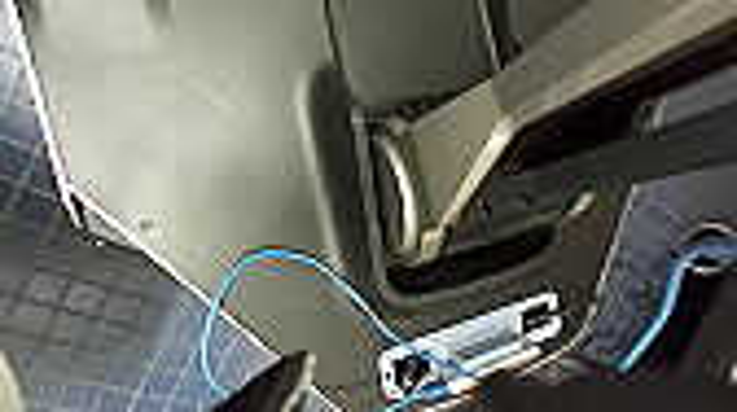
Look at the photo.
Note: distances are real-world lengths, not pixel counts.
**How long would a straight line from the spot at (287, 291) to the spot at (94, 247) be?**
412 millimetres.

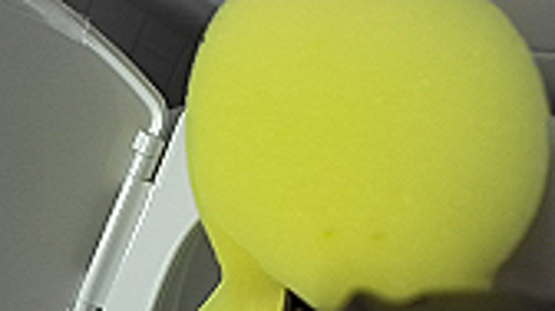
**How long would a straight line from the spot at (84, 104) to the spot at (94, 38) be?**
61 millimetres.

